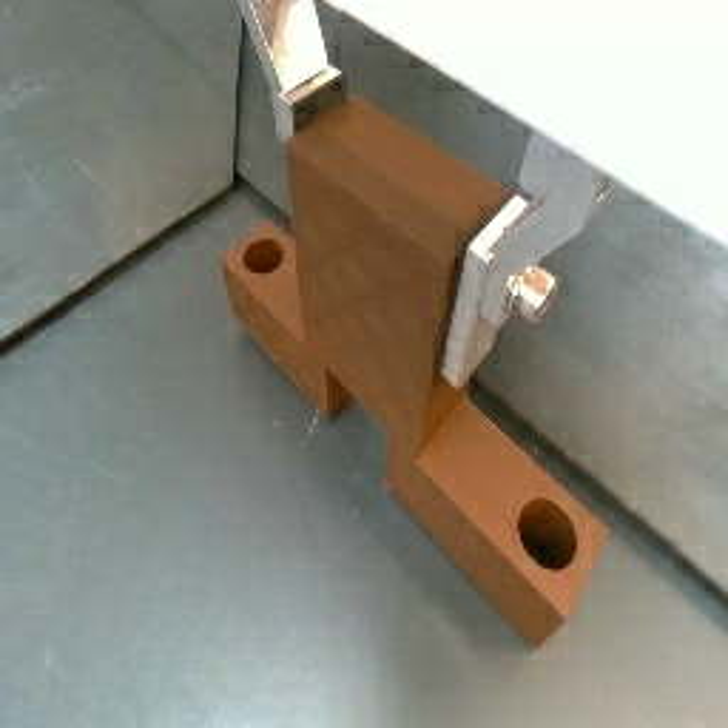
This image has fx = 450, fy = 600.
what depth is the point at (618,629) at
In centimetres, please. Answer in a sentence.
The distance between the lens and the point at (618,629) is 16.2 cm.
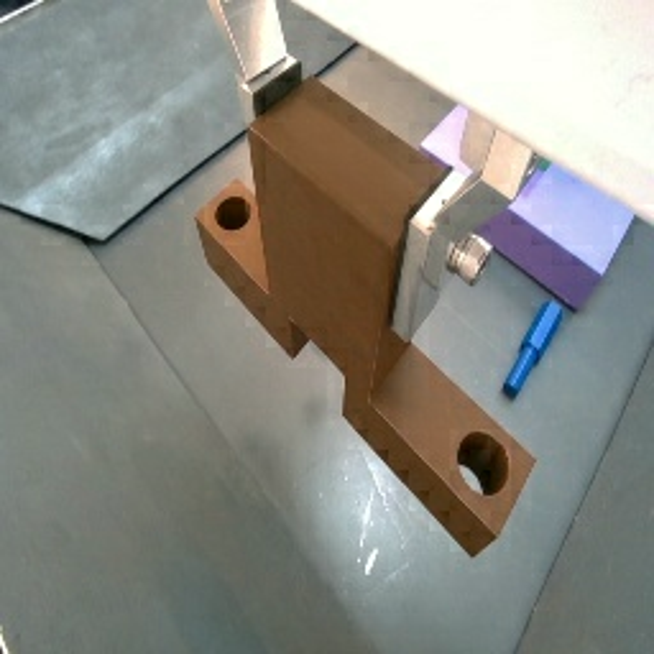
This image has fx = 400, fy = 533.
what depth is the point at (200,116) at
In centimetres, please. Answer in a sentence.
The distance between the lens and the point at (200,116) is 55.6 cm.
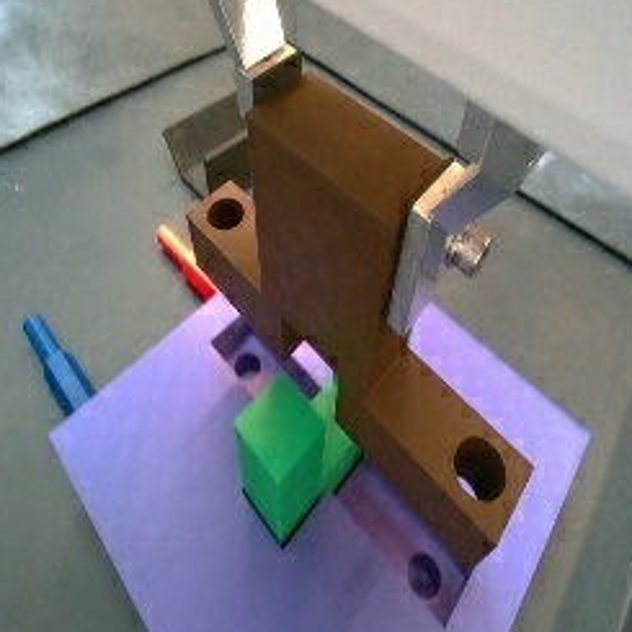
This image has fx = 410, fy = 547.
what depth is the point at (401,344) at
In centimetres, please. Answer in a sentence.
The distance between the lens and the point at (401,344) is 17.6 cm.
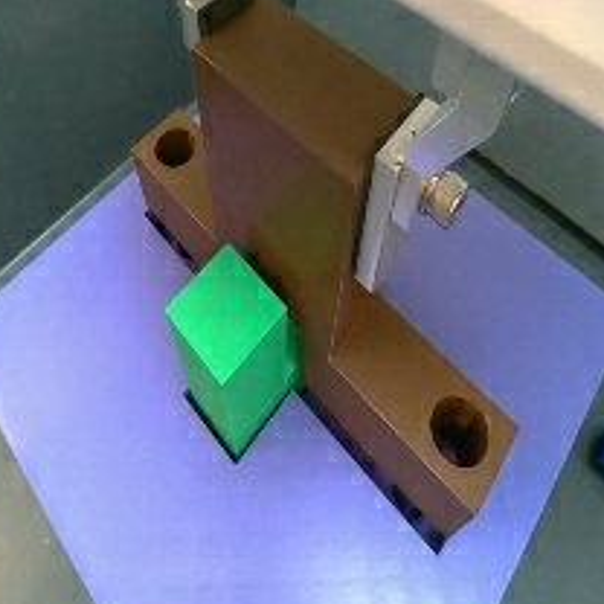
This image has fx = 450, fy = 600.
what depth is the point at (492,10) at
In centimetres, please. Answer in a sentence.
The distance between the lens and the point at (492,10) is 6.7 cm.
